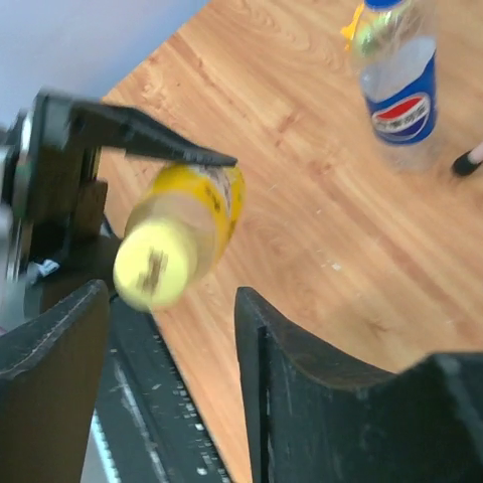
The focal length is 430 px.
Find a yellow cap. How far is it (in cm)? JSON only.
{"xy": [157, 256], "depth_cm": 16.1}
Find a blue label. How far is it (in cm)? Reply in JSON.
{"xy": [403, 115], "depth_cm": 37.0}
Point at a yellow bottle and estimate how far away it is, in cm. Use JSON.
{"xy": [183, 218], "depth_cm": 17.9}
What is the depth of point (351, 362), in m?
0.08
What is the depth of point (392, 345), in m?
0.41
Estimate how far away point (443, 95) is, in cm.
47.6
